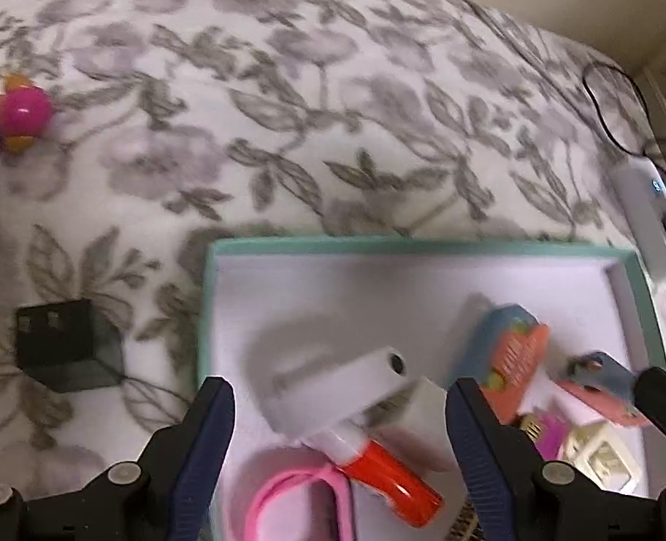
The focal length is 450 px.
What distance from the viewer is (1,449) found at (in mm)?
166

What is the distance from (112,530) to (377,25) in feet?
1.292

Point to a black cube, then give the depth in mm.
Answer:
[66, 344], 153 mm

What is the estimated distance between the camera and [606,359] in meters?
0.224

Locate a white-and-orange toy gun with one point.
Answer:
(360, 414)

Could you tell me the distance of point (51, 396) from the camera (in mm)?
186

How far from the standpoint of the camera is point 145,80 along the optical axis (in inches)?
10.44

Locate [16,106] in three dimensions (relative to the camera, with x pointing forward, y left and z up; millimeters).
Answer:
(207, 190, 99)

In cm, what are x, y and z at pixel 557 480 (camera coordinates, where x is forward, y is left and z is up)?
(7.2, -4.3, -4.0)

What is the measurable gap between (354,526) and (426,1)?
0.448 meters

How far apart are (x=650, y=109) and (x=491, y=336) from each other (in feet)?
1.605

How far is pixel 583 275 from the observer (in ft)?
0.960

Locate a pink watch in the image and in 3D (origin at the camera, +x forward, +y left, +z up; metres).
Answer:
(303, 531), at (0.188, 0.014, -0.124)

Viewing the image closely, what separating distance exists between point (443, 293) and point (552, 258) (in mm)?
85

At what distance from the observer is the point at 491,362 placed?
22.5cm

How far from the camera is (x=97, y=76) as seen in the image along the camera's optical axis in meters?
0.256

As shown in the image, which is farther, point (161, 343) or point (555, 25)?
point (555, 25)

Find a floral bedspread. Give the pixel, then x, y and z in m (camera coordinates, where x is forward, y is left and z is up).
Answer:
(208,62), at (0.283, 0.088, 0.146)

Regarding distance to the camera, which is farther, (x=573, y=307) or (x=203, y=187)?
(x=573, y=307)

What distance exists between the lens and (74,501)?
0.221 ft

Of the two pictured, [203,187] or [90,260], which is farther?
[203,187]
